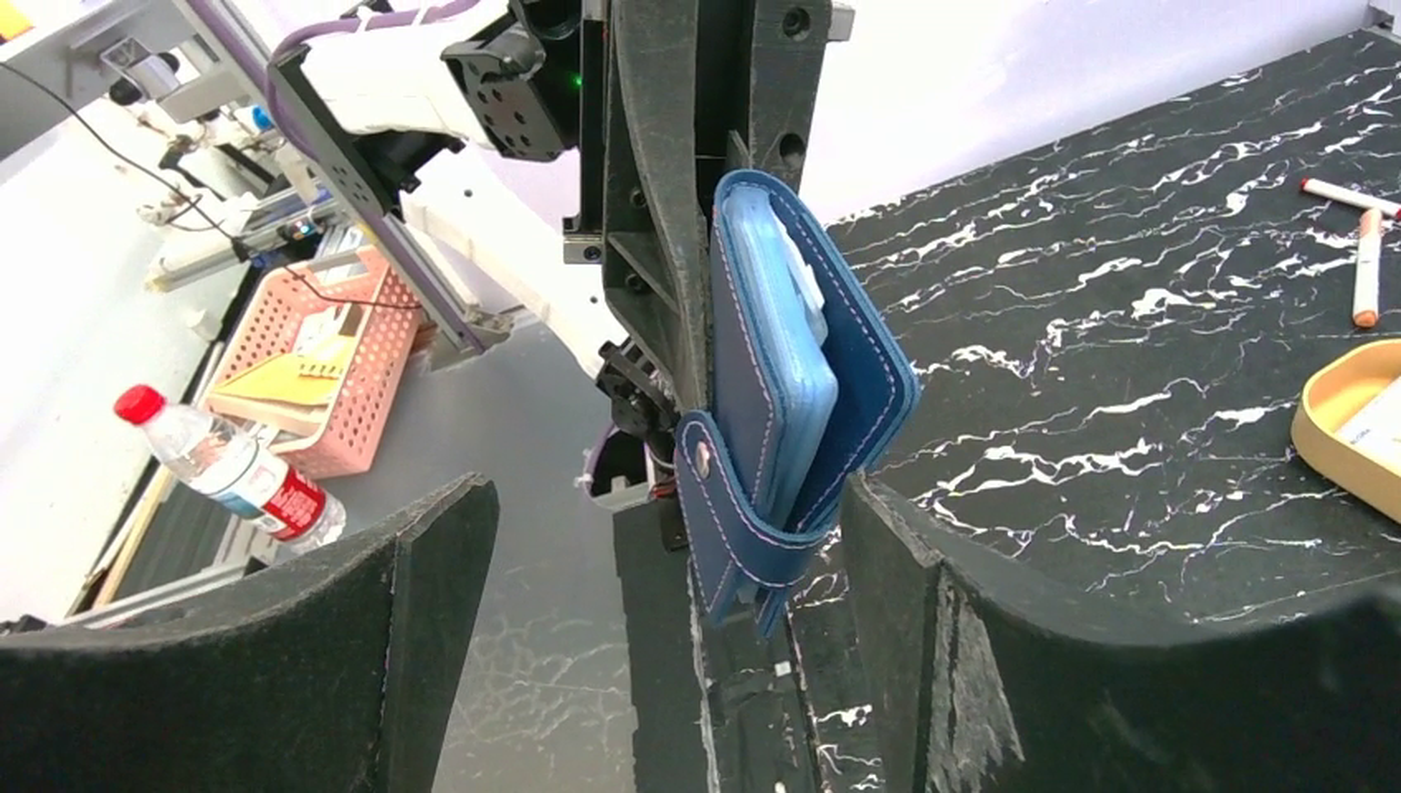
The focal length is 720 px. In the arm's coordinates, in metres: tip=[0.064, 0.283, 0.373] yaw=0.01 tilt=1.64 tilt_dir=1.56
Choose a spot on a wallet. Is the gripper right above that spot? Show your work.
Wallet: pixel (815, 380)
Spot straight below the gripper: (724, 583)
Offset right in the image ≈ 0.036 m
Offset up in the image ≈ 0.007 m
Image right, in the arm's axes = (cos(yaw), sin(yaw)) = (cos(0.01), sin(0.01)) = (1.000, 0.010)
Image up, in the arm's axes = (-sin(yaw), cos(yaw)) = (-0.010, 1.000)
Move = offset right × image right + offset up × image up = 0.036 × (1.000, 0.010) + 0.007 × (-0.010, 1.000) = (0.036, 0.007) m
Target = tip + move = (0.064, 0.283) + (0.036, 0.007) = (0.100, 0.290) m
Length of the move = √(0.036² + 0.007²) = 0.037 m
Lined up (within 0.02 m)? 0.037 ≥ 0.02, so no
